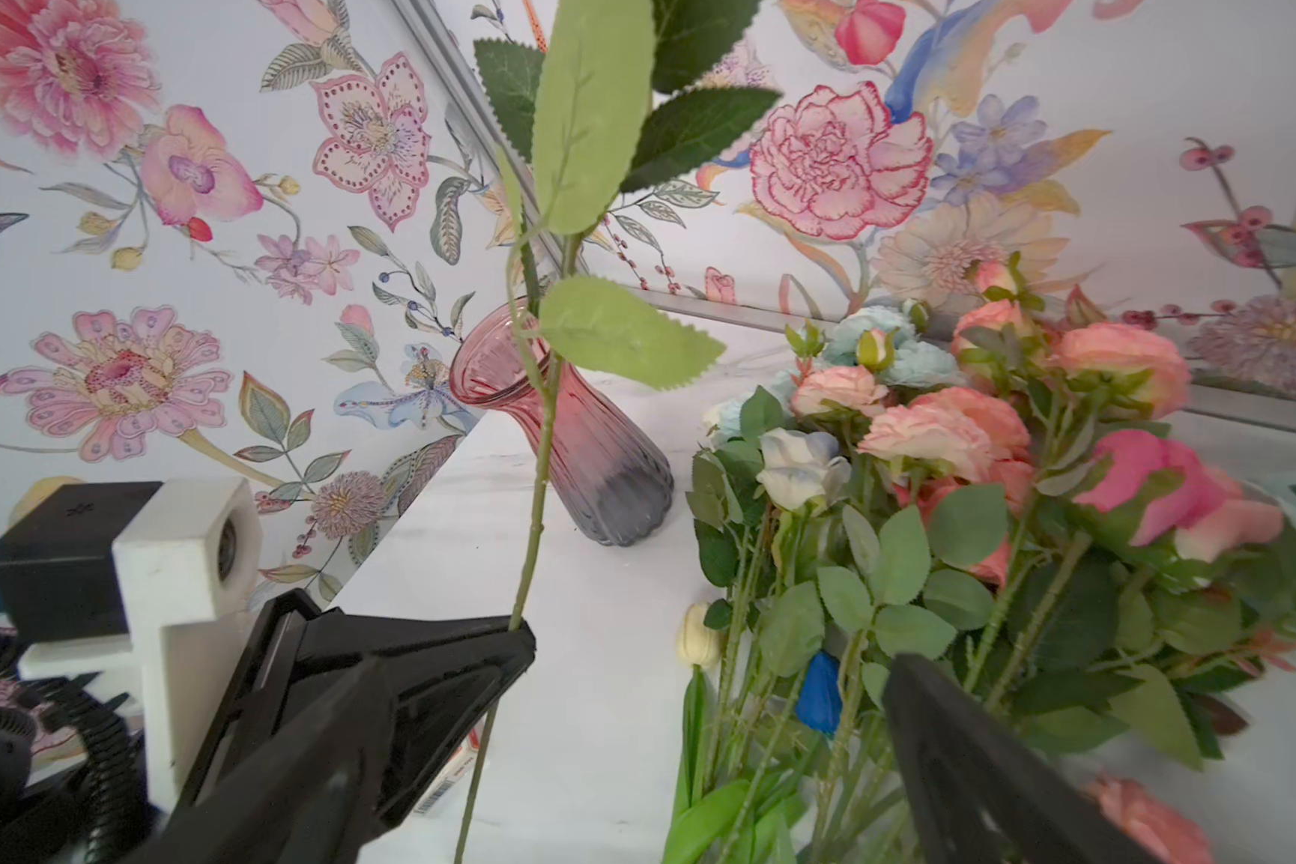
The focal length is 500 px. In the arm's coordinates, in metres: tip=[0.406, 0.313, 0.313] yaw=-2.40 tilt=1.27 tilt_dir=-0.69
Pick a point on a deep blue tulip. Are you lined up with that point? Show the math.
Deep blue tulip: pixel (819, 705)
Going straight down, the gripper lands at: (844, 857)
Error right in the image ≈ 0.005 m (as if seen from straight overhead; perspective puts the point's pixel left of the landing spot)
Error up in the image ≈ 0.065 m
Image right, in the arm's axes = (cos(yaw), sin(yaw)) = (cos(-2.40), sin(-2.40)) = (-0.737, -0.675)
Image up, in the arm's axes = (-sin(yaw), cos(yaw)) = (0.675, -0.737)
Move = error right · image right + error up · image up = 0.005 · (-0.737, -0.675) + 0.065 · (0.675, -0.737) = (0.040, -0.051) m
Target = tip + move = (0.406, 0.313) + (0.040, -0.051) = (0.446, 0.262) m
Distance to move = √(0.040² + (-0.051)²) = 0.065 m
Lined up (within 0.02 m)? 0.065 ≥ 0.02, so no
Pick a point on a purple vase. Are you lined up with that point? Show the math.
Purple vase: pixel (609, 464)
Going straight down, the gripper lands at: (844, 857)
Error right in the image ≈ -0.113 m
Error up in the image ≈ 0.228 m
Image right, in the arm's axes = (cos(yaw), sin(yaw)) = (cos(-2.40), sin(-2.40)) = (-0.737, -0.675)
Image up, in the arm's axes = (-sin(yaw), cos(yaw)) = (0.675, -0.737)
Move = error right · image right + error up · image up = -0.113 · (-0.737, -0.675) + 0.228 · (0.675, -0.737) = (0.237, -0.092) m
Target = tip + move = (0.406, 0.313) + (0.237, -0.092) = (0.643, 0.221) m
Distance to move = √(0.237² + (-0.092)²) = 0.254 m
Lined up (within 0.02 m)? 0.254 ≥ 0.02, so no
